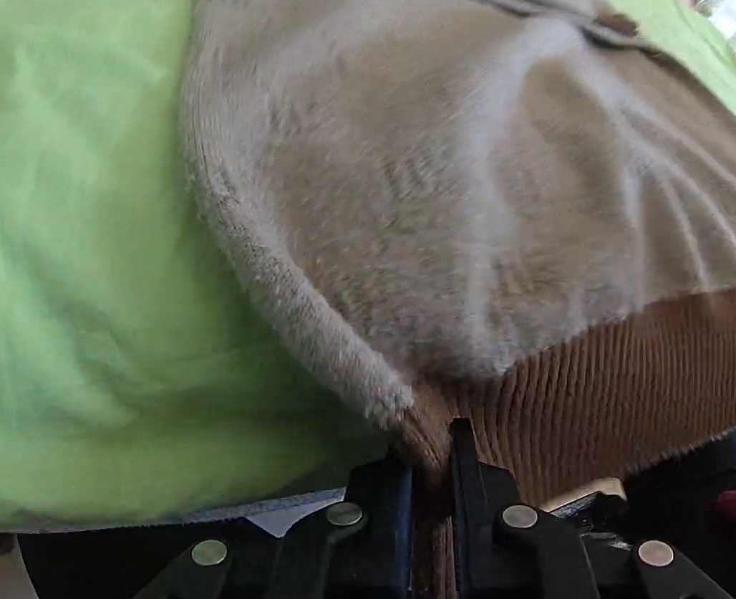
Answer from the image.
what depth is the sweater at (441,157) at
about 14.8 cm
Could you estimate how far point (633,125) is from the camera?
about 22.9 cm
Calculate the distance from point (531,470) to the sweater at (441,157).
about 10.9 cm
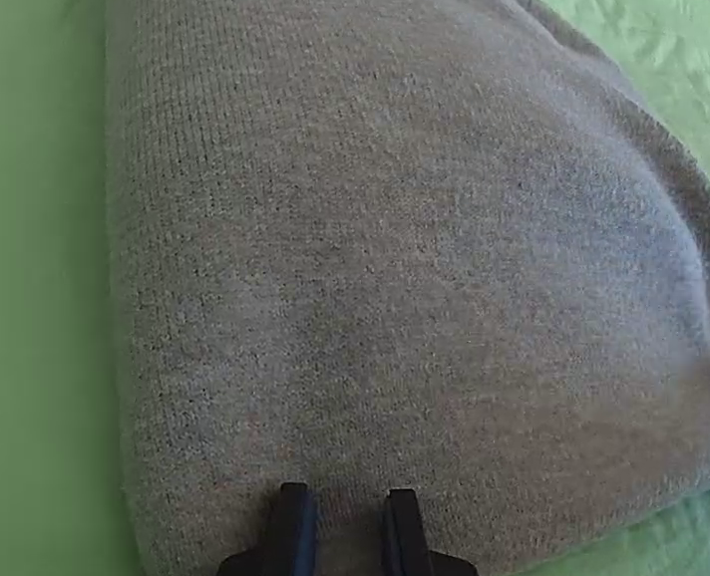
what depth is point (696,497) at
about 18.1 cm
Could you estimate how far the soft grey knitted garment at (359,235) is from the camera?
about 13.3 cm
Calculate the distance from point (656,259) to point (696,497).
about 8.4 cm
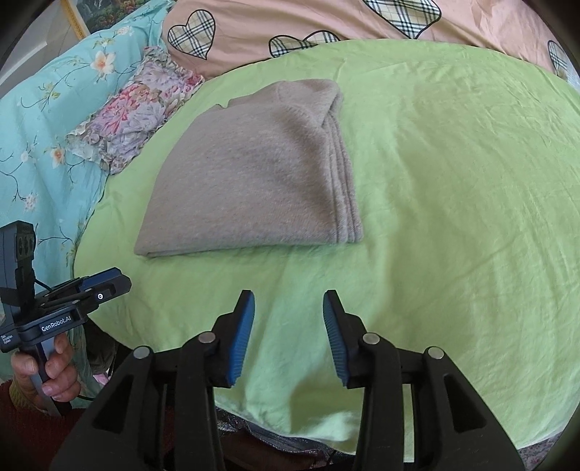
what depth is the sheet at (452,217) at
about 14.1 cm
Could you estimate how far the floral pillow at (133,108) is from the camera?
about 45.6 cm
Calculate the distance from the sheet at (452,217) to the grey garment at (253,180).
about 17.4 cm
